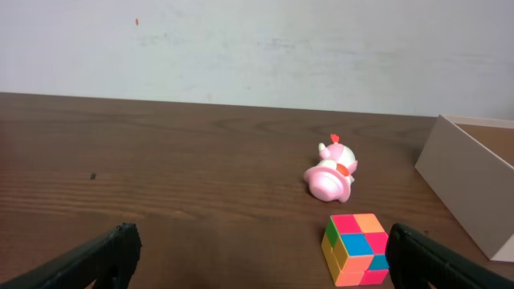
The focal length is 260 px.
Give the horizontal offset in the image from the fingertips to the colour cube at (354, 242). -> Right: 9.1 cm.
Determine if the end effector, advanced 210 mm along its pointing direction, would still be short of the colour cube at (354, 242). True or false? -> False.
